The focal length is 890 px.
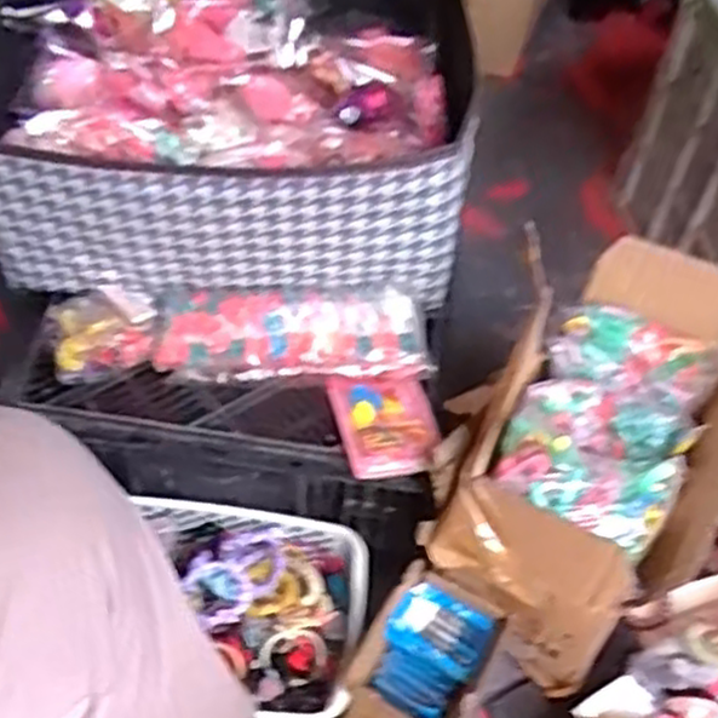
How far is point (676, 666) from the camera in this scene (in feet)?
2.499

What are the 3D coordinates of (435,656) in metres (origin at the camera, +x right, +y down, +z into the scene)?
(0.065, 0.254, 0.723)

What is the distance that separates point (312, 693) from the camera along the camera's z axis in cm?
72.3

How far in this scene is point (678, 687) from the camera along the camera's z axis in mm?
751

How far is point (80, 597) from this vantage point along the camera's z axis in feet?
1.282

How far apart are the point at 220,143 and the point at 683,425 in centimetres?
45.7

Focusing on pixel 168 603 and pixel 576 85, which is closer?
pixel 168 603

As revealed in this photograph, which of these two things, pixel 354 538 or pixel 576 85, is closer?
pixel 354 538

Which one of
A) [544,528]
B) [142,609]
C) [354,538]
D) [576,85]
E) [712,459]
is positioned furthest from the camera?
[576,85]

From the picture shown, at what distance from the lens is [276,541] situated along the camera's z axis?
81.3cm

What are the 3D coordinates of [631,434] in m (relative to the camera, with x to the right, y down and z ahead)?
(0.226, 0.068, 0.757)

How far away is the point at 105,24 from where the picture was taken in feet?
2.817

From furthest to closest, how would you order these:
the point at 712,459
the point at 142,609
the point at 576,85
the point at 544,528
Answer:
the point at 576,85 → the point at 712,459 → the point at 544,528 → the point at 142,609

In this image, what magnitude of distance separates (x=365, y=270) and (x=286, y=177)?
0.134 meters

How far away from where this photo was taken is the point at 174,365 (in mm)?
776

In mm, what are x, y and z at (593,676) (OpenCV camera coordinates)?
(215, 292, 783)

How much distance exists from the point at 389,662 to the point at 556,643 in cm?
14.3

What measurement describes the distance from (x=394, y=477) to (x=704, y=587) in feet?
1.204

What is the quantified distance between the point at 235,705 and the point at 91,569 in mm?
245

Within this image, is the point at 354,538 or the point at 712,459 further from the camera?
the point at 354,538

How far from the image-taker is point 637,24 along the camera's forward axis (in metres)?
1.574

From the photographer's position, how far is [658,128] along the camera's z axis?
115.5 centimetres

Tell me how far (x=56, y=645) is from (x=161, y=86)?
0.555m
